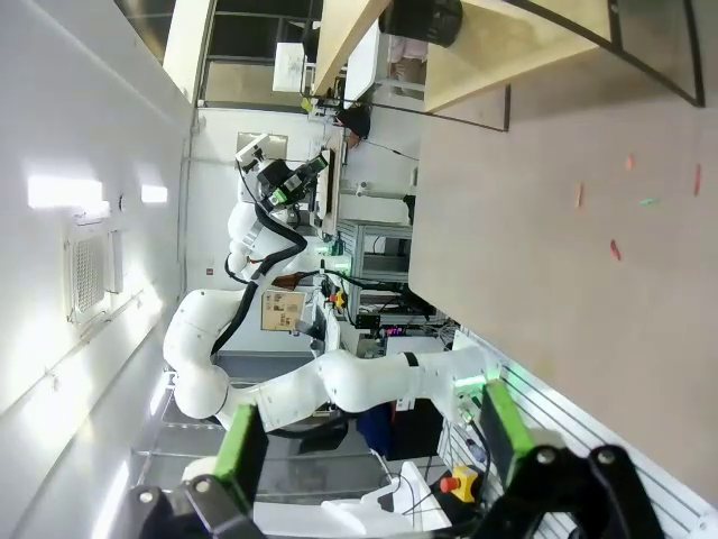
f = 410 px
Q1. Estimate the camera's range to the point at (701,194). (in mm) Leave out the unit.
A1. 314

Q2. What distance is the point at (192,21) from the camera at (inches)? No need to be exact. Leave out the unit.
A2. 141

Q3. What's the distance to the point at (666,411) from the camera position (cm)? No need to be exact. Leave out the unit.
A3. 35

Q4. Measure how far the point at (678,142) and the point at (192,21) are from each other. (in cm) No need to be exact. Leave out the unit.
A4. 471

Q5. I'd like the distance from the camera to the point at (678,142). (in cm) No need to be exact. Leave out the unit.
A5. 34

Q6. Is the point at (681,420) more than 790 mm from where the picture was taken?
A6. no

